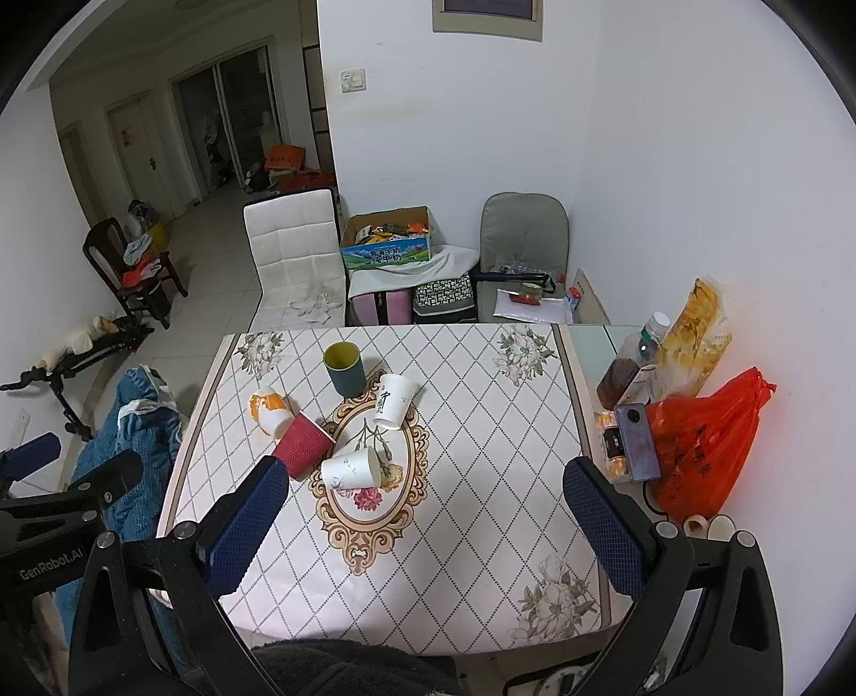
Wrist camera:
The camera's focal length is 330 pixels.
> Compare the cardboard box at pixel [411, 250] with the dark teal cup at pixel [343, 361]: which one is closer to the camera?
The dark teal cup
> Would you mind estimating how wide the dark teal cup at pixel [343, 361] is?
Roughly 6.5 centimeters
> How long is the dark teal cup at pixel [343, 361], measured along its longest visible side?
Roughly 11.4 centimeters
